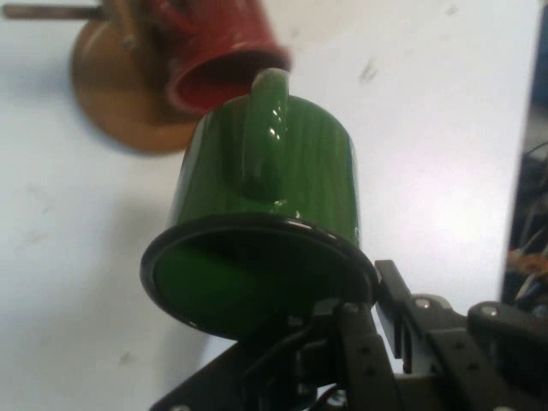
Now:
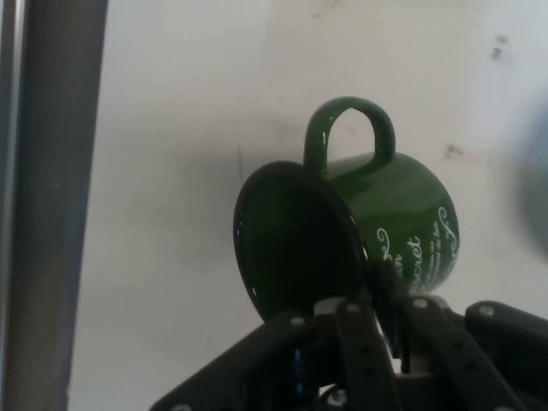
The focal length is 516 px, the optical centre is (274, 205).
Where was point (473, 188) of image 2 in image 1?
[145, 382]
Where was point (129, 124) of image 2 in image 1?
out of view
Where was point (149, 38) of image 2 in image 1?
out of view
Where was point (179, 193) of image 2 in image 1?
out of view
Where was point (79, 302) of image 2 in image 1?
out of view
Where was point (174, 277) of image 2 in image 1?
out of view
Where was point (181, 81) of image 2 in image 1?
out of view
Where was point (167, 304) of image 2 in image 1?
out of view
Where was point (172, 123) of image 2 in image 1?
out of view
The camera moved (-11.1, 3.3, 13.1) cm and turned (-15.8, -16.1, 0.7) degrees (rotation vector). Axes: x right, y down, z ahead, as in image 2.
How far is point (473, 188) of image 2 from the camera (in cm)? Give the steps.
Same point in image 1: (145, 382)
Lens distortion: small
Without the rotation = (145, 382) rotated by (15.8, 16.1, -0.7) degrees = (297, 230)
Parallax in x = 297 - 473 = -176 px
Pixels from centre = 297 - 274 = 23 px
Depth = (focal length * move right - pixels from centre * move ahead) / parallax = (516 * (-11.1) - 23 * 13.1) / (-176) = (-5727.6 - 301.3) / (-176) = -6028.9 / (-176) = 34.3 cm
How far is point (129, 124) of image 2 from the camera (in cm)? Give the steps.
Same point in image 1: out of view, so can't triangulate
Estimated depth ≈ 40.6 cm
